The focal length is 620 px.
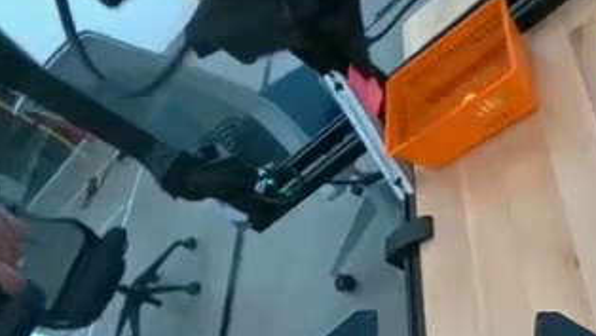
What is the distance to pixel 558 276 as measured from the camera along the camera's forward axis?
1.387 feet

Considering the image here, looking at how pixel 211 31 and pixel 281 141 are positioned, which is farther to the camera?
pixel 281 141

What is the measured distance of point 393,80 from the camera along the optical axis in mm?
649

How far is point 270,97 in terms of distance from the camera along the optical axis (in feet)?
5.186

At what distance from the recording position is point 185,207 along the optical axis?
3710mm

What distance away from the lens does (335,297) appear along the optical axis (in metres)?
2.051

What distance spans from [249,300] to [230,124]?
1.204 m

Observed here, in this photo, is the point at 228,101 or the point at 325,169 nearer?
the point at 325,169

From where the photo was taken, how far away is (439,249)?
0.547 metres

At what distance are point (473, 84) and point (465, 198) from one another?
0.433ft

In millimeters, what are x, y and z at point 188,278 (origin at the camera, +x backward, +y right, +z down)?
(-3160, -530, 554)

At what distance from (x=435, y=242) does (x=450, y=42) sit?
203 mm

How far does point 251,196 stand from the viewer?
2.692 feet

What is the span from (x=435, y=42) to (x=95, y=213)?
397.0 cm

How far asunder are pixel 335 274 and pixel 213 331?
838 millimetres

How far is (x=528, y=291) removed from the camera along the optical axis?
439 millimetres

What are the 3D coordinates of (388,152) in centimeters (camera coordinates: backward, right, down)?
(-58.3, 8.7, -1.4)

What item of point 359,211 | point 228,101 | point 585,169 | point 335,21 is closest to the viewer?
point 335,21

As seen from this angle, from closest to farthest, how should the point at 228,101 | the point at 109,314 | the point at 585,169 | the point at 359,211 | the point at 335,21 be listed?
the point at 335,21 < the point at 585,169 < the point at 228,101 < the point at 359,211 < the point at 109,314

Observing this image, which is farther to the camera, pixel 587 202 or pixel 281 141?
pixel 281 141

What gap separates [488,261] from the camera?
1.603 feet

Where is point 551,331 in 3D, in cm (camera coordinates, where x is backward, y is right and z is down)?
(-9.0, 4.0, 2.5)

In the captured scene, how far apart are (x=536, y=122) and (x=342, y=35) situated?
0.674 feet
